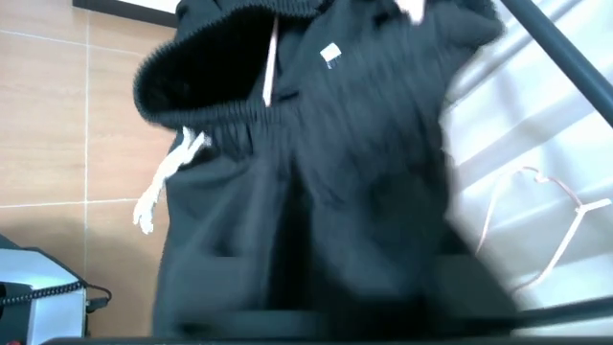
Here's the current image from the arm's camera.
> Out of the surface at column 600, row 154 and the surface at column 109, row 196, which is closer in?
the surface at column 600, row 154
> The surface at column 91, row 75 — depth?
roughly 1.322 m
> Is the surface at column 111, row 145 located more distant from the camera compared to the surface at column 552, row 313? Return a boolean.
true
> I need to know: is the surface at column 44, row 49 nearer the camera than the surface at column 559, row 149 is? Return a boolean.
false
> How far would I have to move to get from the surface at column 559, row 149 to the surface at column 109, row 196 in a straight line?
roughly 1.337 m
